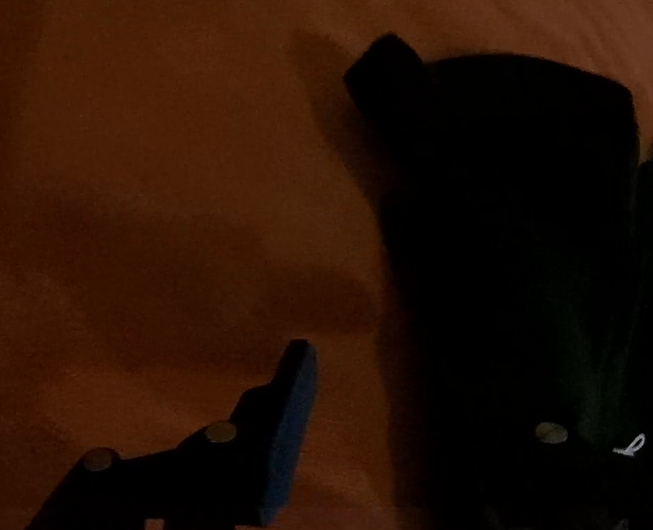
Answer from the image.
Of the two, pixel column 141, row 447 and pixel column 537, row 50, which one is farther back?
Pixel column 537, row 50
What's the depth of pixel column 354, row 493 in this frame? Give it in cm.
15.0 centimeters
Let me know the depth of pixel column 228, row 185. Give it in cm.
14.6 centimeters
